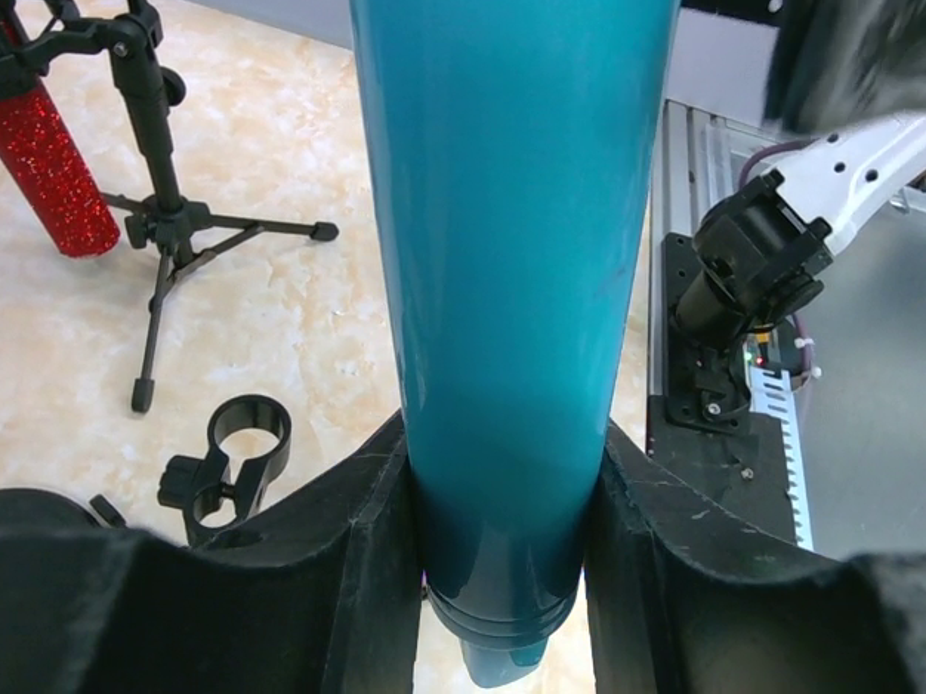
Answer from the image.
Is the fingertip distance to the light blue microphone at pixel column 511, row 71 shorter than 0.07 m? no
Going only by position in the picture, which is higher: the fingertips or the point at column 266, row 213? The point at column 266, row 213.
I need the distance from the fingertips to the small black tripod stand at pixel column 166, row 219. Roughly 0.346 m.
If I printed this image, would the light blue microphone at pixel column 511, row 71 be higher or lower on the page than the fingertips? Higher.
